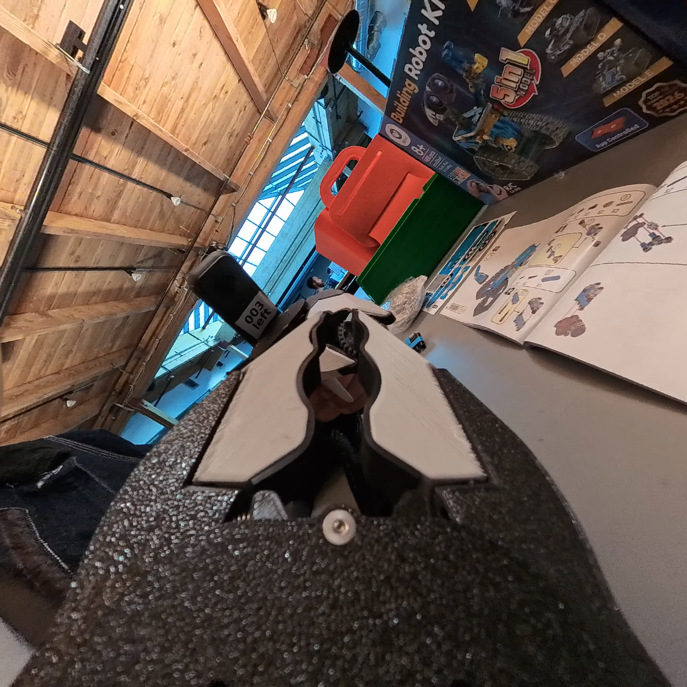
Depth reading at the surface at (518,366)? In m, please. approximately 0.20 m
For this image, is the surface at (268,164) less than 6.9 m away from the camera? yes
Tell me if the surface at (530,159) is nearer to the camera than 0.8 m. yes
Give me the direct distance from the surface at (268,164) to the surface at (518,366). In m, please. approximately 5.87 m
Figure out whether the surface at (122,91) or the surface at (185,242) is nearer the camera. the surface at (122,91)
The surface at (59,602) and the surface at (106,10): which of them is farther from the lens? the surface at (106,10)
